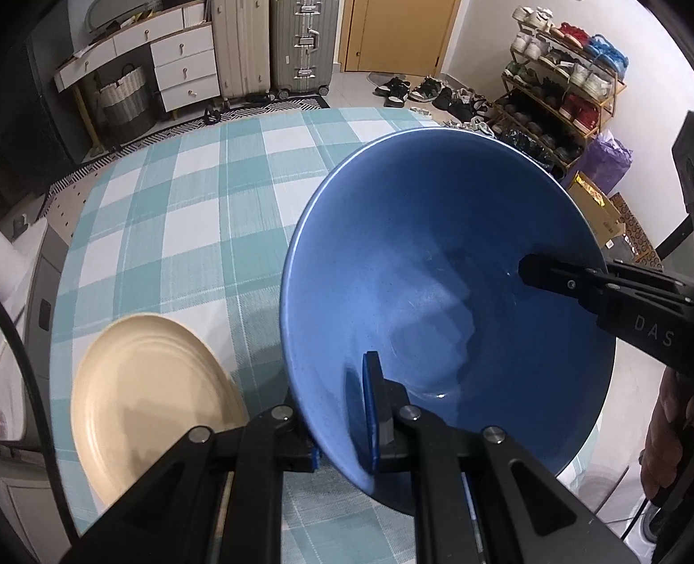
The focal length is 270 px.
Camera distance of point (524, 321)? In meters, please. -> 0.154 meters
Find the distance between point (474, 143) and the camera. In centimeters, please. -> 11.9 centimeters
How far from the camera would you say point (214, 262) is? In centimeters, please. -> 27.1 centimeters
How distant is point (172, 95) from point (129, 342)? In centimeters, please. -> 160.4 centimeters
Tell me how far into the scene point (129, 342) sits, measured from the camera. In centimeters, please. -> 19.1 centimeters
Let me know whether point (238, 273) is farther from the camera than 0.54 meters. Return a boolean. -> False
